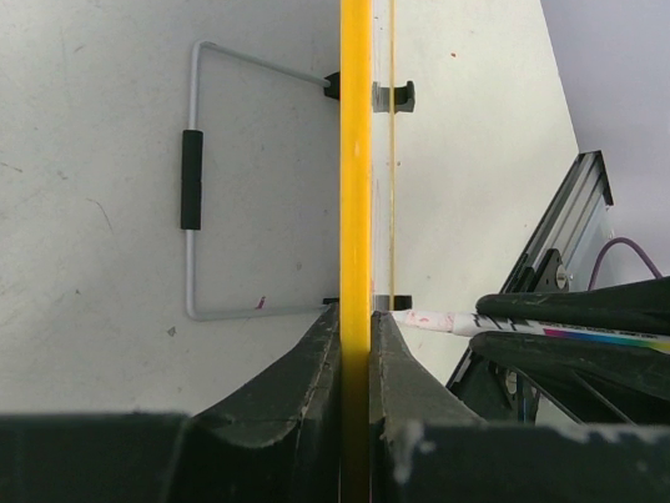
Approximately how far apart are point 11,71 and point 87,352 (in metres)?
0.127

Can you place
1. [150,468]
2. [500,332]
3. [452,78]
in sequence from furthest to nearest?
[452,78]
[500,332]
[150,468]

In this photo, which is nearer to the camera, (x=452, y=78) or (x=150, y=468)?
(x=150, y=468)

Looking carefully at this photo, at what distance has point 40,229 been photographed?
9.73 inches

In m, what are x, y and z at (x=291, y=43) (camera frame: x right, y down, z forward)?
(-0.027, -0.133, 0.349)

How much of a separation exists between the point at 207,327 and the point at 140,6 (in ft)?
0.555

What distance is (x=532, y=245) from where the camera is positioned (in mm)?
605

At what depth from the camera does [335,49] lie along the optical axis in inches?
14.86

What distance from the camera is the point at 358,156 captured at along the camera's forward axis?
110mm

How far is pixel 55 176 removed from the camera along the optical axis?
25.1 centimetres

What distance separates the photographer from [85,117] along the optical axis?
26.0cm

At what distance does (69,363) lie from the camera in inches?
10.05

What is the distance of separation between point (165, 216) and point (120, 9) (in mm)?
103

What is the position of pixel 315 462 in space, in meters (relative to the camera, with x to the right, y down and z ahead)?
(-0.003, 0.029, 0.074)

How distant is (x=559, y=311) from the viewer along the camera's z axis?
0.670ft

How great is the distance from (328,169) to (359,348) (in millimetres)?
271

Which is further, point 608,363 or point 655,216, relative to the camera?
point 655,216

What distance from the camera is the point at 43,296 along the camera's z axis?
0.248 metres

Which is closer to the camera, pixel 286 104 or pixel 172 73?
pixel 172 73

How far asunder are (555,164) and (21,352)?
1.981ft

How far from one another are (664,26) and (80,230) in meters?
0.652

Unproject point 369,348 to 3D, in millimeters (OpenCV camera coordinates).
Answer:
(8, 21, 114)

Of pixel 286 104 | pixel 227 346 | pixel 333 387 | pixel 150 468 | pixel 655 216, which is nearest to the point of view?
pixel 150 468
